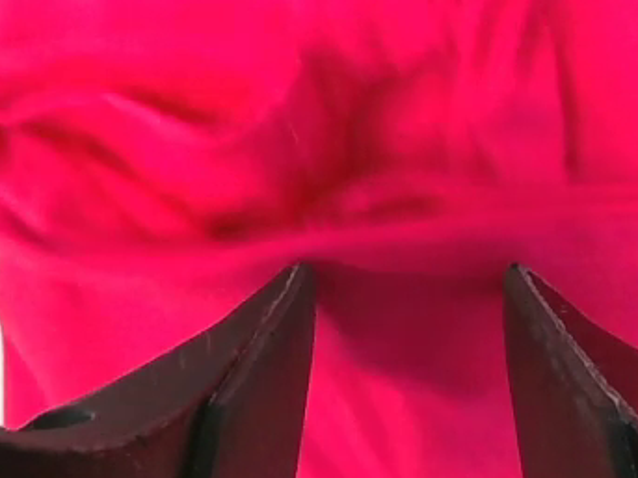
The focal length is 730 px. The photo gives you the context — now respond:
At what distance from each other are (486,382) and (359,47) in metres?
0.084

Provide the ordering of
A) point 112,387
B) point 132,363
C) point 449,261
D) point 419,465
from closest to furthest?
point 112,387
point 449,261
point 419,465
point 132,363

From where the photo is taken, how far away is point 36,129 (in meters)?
0.189

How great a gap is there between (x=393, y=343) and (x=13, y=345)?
11.3cm

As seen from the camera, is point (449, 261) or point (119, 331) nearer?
point (449, 261)

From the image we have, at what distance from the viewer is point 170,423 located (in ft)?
0.241

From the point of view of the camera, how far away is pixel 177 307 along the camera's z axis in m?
0.193

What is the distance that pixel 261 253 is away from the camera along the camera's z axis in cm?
17.6

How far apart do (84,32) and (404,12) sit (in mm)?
81

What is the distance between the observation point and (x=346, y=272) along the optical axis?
0.567 feet

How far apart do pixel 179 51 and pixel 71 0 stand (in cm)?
3.1

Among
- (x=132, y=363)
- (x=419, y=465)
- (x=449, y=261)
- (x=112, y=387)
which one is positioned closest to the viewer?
(x=112, y=387)

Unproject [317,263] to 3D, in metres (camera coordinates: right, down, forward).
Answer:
(0.000, 0.006, 0.174)

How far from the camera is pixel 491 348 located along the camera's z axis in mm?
169

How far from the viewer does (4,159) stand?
0.190m

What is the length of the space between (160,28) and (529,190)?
0.096 meters

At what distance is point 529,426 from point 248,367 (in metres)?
0.049

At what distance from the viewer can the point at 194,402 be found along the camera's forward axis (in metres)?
0.082

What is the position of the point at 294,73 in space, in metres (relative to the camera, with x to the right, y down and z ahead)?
(-0.005, -0.038, 0.169)

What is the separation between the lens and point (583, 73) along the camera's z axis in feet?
0.467

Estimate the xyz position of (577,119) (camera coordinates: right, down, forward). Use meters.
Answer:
(0.054, -0.025, 0.146)

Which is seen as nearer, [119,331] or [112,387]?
[112,387]

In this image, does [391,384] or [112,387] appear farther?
[391,384]
